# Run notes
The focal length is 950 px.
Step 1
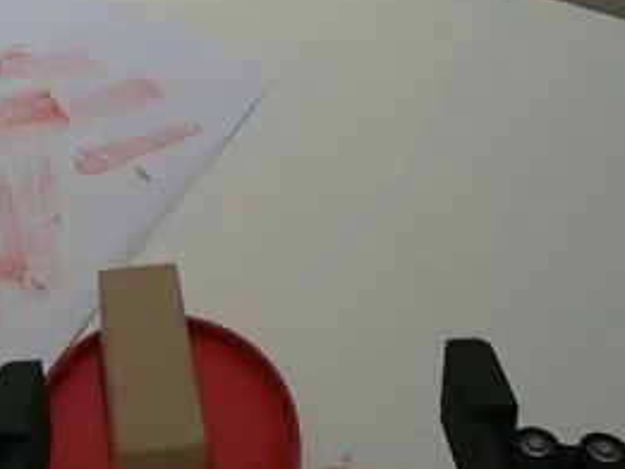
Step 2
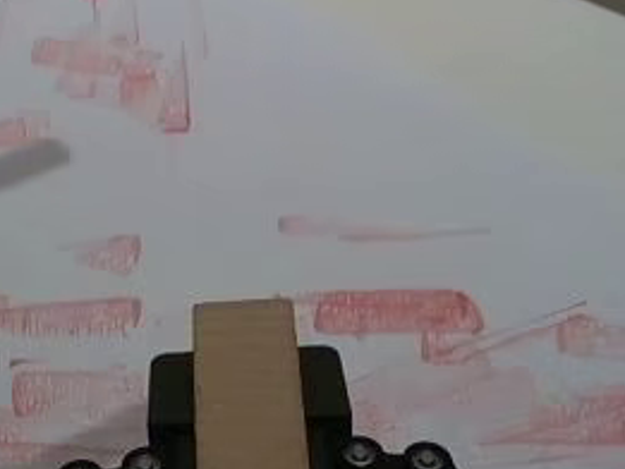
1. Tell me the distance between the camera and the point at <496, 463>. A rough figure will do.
~23 cm
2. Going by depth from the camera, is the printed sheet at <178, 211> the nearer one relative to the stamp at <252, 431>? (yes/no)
no
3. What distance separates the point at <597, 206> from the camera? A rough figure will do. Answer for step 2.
~27 cm
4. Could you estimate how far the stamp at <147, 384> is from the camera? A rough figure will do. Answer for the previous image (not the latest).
~21 cm
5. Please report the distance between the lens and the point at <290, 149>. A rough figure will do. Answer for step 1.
~31 cm
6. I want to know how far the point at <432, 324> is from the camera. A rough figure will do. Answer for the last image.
~25 cm
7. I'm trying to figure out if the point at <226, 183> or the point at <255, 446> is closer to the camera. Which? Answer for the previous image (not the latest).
the point at <255, 446>
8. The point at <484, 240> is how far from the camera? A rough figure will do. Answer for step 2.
~26 cm
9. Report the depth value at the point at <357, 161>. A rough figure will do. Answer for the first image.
~31 cm
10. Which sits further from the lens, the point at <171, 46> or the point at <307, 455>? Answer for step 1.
the point at <171, 46>
